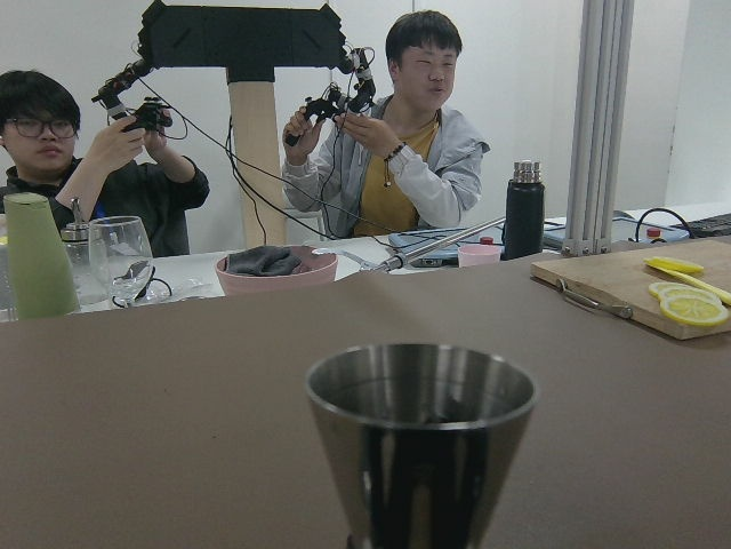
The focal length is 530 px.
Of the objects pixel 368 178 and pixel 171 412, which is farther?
pixel 368 178

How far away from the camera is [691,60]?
7.614 feet

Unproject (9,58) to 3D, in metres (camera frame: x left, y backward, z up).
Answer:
(1.420, -2.101, 0.870)

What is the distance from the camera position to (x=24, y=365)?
0.493m

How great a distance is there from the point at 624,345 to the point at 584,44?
428 millimetres

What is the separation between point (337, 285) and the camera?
0.697 m

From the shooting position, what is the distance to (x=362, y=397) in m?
0.203

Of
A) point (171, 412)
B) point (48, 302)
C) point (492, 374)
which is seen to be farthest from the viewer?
point (48, 302)

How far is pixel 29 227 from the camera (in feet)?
2.067

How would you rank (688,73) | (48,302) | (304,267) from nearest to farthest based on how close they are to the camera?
1. (48,302)
2. (304,267)
3. (688,73)

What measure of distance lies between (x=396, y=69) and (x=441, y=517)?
143.7 centimetres

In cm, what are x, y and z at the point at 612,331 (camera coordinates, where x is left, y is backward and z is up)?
(-24.7, -53.3, -5.4)

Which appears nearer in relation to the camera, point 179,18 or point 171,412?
point 171,412

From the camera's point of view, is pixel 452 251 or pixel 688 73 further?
pixel 688 73

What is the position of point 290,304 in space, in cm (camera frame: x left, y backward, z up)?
(9.0, -63.3, -3.2)

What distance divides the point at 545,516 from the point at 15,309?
0.665 m

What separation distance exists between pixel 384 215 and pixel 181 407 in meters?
1.204

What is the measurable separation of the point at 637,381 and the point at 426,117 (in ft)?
3.948

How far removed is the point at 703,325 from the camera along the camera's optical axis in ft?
1.624

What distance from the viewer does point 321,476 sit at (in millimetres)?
331

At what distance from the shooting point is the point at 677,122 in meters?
2.384

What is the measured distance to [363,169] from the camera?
1.555 m

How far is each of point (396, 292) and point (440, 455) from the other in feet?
1.688
